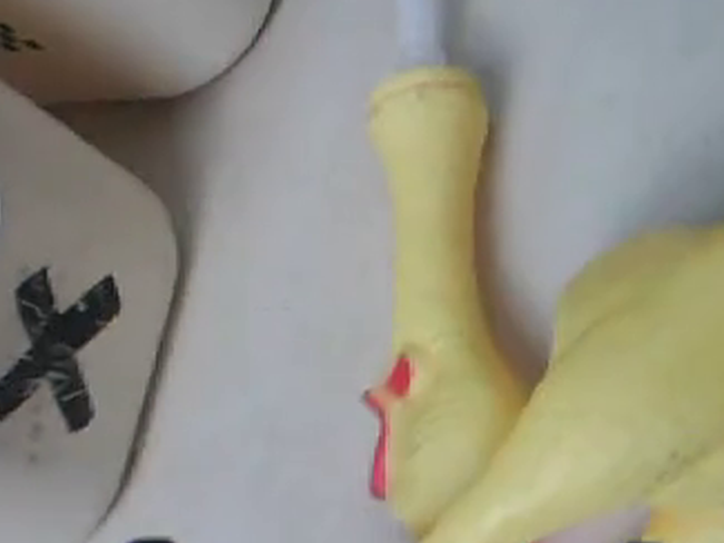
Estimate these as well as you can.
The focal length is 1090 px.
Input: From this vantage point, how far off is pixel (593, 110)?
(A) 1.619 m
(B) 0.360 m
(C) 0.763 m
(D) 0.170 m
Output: (B)
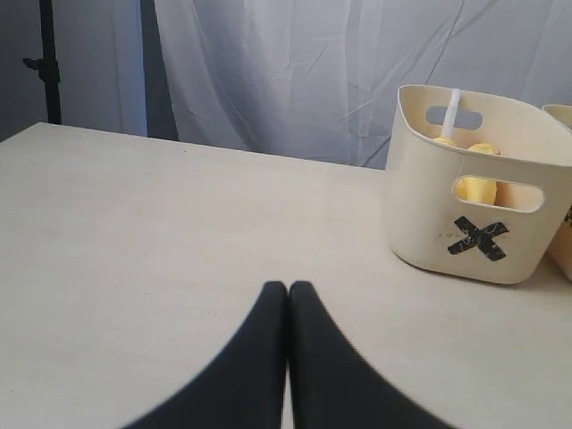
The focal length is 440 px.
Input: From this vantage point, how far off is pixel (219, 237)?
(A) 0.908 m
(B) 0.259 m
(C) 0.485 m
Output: (C)
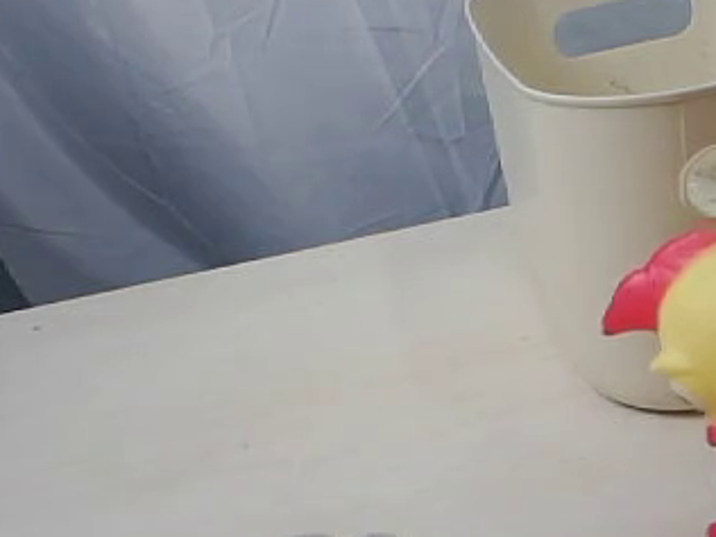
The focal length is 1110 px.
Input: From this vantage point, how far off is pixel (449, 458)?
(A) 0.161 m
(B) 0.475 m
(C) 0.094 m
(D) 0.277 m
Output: (B)
